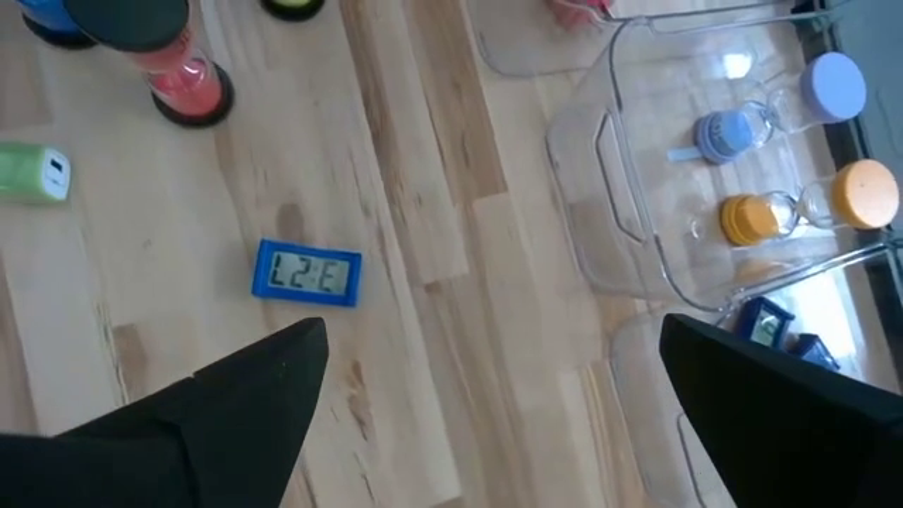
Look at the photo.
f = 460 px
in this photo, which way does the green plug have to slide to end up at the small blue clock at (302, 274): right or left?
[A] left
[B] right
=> [B]
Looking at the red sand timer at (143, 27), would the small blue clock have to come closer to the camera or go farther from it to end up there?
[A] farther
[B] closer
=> [B]
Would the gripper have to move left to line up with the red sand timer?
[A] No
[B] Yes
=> [B]
